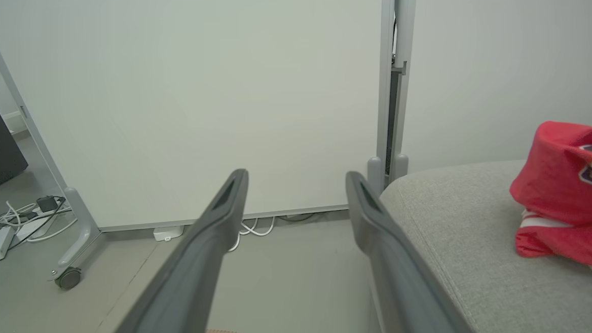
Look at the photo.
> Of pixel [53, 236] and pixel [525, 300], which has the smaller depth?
pixel [525, 300]
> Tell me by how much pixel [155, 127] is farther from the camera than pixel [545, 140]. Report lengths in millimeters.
476
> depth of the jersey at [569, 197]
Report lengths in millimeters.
202
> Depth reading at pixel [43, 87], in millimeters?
626
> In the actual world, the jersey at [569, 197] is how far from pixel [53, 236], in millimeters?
1436
